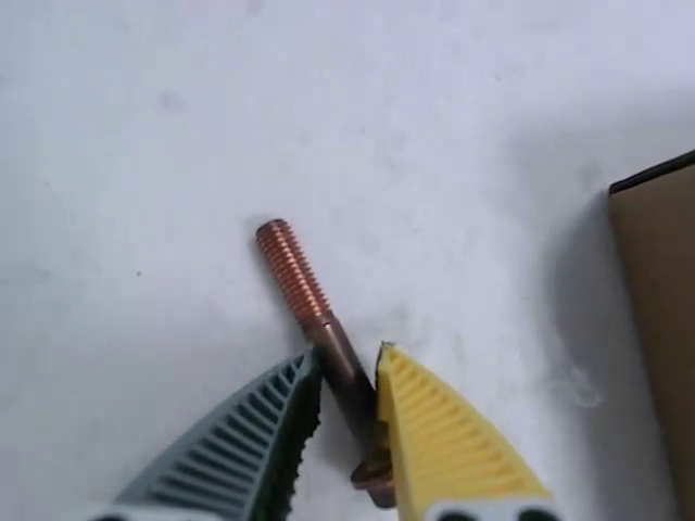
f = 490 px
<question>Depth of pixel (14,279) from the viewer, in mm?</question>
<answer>126mm</answer>
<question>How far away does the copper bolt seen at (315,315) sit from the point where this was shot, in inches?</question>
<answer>5.1in</answer>
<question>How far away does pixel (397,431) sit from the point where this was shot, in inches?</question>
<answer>3.7in</answer>
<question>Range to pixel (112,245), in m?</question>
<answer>0.130m</answer>
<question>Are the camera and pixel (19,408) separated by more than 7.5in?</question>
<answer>no</answer>
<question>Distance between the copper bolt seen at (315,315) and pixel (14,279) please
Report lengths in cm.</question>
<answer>7.8cm</answer>
